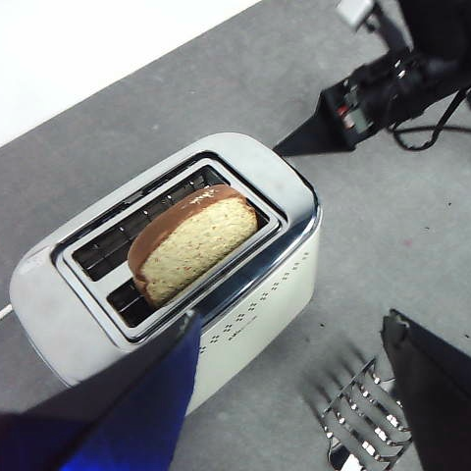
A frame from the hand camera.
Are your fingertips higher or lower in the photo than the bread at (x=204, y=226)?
lower
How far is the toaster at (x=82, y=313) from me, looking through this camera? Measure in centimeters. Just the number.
34
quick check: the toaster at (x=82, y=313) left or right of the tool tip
left
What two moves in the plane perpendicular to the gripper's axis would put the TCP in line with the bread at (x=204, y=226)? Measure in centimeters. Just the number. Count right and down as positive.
[-7, 4]
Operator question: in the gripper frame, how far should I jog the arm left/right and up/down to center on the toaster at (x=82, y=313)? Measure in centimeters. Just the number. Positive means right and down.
[-16, 10]
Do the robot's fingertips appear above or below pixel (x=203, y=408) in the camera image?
above
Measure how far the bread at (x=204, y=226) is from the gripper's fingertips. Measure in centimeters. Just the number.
22
